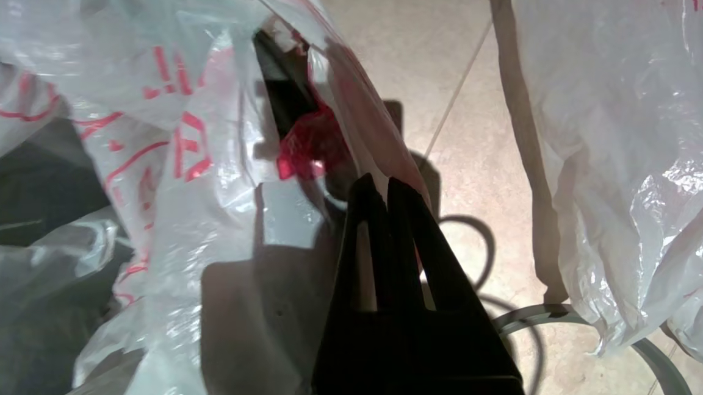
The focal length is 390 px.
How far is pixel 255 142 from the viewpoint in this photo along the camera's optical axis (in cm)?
12.3

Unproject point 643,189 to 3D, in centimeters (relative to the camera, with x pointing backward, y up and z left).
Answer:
(-24.6, 0.5, -18.5)

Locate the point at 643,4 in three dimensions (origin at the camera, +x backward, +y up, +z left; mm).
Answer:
(-276, 137, -207)

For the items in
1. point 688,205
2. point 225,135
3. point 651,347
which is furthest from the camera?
point 651,347

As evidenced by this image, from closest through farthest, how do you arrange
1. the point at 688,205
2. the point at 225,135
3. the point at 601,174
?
the point at 225,135 < the point at 688,205 < the point at 601,174

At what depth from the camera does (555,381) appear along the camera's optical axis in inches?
15.14

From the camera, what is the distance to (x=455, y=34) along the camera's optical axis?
1.262ft

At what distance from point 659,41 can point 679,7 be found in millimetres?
50

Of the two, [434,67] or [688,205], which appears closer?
[688,205]

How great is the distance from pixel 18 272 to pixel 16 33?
12.4 cm

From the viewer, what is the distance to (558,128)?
296 mm

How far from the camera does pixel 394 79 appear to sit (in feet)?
1.27

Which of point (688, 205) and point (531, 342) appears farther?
point (531, 342)

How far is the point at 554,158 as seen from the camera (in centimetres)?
31.2

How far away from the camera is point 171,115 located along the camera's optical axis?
0.16m

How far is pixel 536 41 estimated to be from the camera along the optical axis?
30.8 centimetres

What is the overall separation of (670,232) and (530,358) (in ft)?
0.66

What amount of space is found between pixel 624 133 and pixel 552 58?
8.0 cm

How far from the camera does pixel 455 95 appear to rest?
0.39m

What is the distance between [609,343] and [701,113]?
0.16 m

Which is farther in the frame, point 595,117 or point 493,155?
point 493,155

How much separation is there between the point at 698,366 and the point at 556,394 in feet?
0.46

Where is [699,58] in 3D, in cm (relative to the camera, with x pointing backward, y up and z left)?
(-29.1, 10.4, -26.0)
